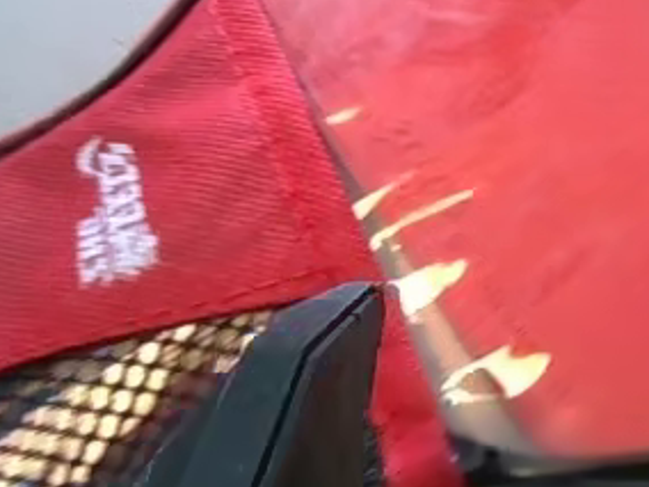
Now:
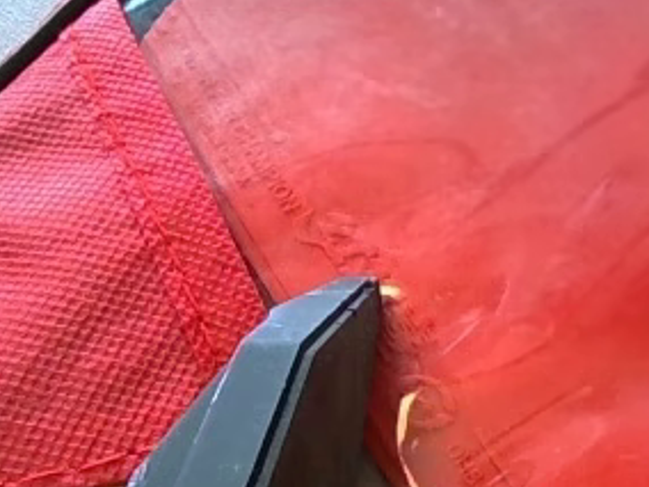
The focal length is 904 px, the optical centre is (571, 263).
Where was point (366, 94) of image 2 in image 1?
[424, 25]
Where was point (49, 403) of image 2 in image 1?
[200, 255]
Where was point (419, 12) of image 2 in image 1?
out of view
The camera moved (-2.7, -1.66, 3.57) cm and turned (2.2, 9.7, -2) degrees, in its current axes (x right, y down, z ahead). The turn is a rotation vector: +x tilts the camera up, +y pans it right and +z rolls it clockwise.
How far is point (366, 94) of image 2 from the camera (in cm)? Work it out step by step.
In image 1: (424, 25)
Lens distortion: small
Without the rotation = (424, 25) rotated by (-2.2, -9.7, 2) degrees = (271, 45)
Disparity in x = 271 − 366 = -95 px
Pixels from centre = 271 − 571 = -300 px
Depth = (focal length × move right − pixels from centre × move ahead) / disparity = (904 × (-2.7) − (-300) × 3.57) / (-95) = (-2440.8 − (-1071)) / (-95) = -1369.8 / (-95) = 14.4 cm
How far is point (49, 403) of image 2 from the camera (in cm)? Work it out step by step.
In image 1: (200, 255)
Lens distortion: too large to triangulate
Estimated depth ≈ 11.6 cm
